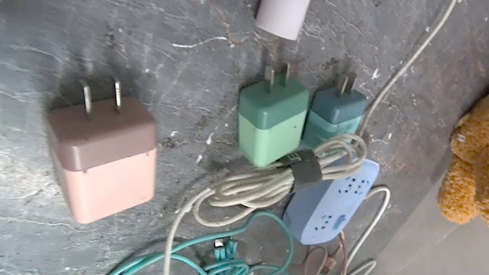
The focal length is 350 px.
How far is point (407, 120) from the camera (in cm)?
42.8
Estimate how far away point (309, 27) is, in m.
0.227
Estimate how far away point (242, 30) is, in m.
0.194
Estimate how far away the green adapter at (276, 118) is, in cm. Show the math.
Actual size ≈ 4.4 cm
Edge pixels: (238, 118), (306, 118)
Size in pixels = 306 - 238 = 68 px
Distance = focal length * actual size / size in pixels = 350 * 4.4 / 68 = 22.6 cm
